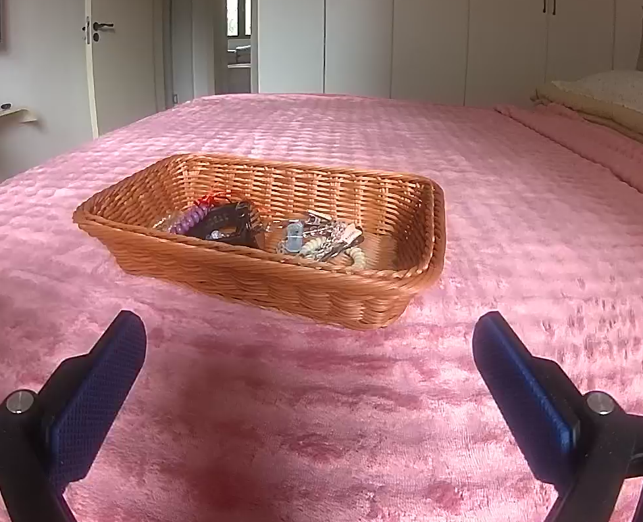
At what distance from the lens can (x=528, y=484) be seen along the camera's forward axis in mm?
162

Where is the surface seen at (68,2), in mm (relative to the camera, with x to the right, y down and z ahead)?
(-1362, -1324, 1514)

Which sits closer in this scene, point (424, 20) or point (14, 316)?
point (14, 316)

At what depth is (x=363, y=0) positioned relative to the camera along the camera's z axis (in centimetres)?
174.2

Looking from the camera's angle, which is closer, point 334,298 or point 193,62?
point 334,298

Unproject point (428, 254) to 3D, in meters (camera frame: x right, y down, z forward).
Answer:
(0.066, -0.003, 0.246)

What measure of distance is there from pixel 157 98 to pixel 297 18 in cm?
145.4

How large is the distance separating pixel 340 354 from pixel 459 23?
2088 millimetres

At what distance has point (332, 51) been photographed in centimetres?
188.9

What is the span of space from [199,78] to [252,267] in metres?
3.931

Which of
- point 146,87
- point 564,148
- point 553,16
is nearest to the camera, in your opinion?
point 564,148

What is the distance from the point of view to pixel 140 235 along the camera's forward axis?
261 millimetres

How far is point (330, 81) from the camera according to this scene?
1.970 m

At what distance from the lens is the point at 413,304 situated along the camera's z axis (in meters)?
0.302

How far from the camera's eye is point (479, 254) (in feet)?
1.217

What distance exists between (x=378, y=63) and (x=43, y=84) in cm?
175.9

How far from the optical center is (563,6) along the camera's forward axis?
161.0 cm

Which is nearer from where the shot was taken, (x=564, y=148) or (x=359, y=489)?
(x=359, y=489)

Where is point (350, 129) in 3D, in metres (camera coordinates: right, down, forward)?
(0.063, -0.279, 0.834)

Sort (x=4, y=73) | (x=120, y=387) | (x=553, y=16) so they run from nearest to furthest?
1. (x=120, y=387)
2. (x=4, y=73)
3. (x=553, y=16)

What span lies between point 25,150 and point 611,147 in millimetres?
2303

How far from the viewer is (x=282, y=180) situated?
409 mm

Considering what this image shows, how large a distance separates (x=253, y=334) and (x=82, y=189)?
0.386 metres
